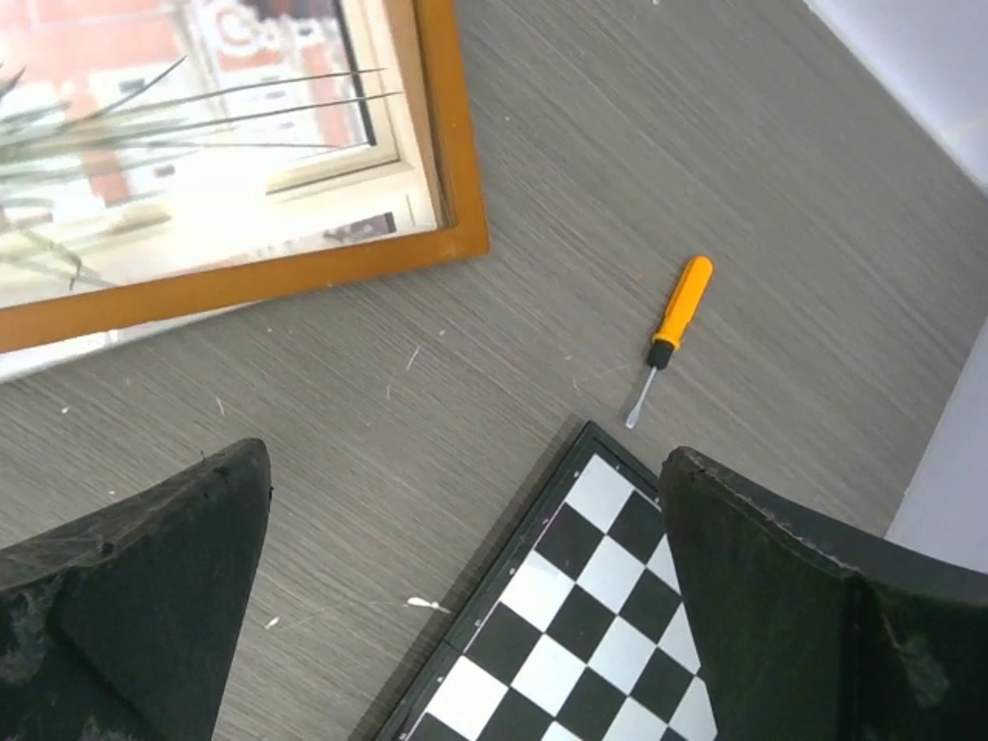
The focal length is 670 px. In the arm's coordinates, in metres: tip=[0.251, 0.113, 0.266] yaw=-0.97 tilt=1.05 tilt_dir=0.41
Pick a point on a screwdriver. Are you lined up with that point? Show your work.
Screwdriver: at (687, 294)
Where the gripper would land if lowered vertically: (334, 468)
Offset right in the picture ≈ 0.235 m
Offset up in the picture ≈ 0.119 m
Picture right, in the arm's axes = (cos(yaw), sin(yaw)) = (cos(-0.97), sin(-0.97)) = (0.565, -0.825)
Picture up, in the arm's axes = (-sin(yaw), cos(yaw)) = (0.825, 0.565)
Move = offset right × picture right + offset up × picture up = 0.235 × (0.565, -0.825) + 0.119 × (0.825, 0.565) = (0.231, -0.127) m
New position = tip + move = (0.251, 0.113) + (0.231, -0.127) = (0.482, -0.014) m
Length of the move = √(0.231² + (-0.127)²) = 0.264 m
Lined up (within 0.02 m)? 0.264 ≥ 0.02, so no
